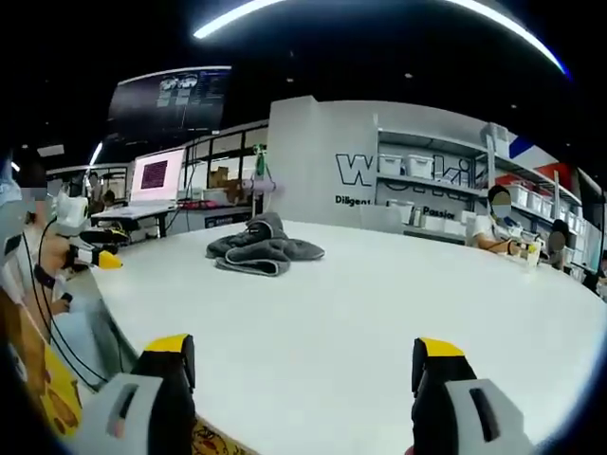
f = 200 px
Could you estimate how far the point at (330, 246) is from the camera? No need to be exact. 71 centimeters
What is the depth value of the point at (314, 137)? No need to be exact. 276 centimeters
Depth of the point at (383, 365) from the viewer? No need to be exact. 18 centimeters
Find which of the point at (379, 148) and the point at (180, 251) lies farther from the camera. the point at (379, 148)
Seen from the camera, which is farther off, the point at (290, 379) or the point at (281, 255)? the point at (281, 255)
